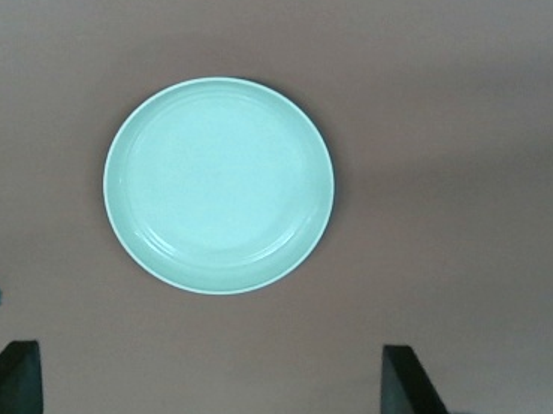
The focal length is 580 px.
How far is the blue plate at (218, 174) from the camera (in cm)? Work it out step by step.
Real span ≈ 19.8 cm
Edge pixels: (103, 186), (332, 186)
Apparent span = 332 - 103 = 229 px
Distance from the camera = focal length · real span / apparent span = 580 · 19.8 / 229 = 50.1 cm
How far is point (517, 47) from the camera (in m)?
0.496
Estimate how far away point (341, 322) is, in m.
0.564
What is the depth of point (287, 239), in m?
0.529
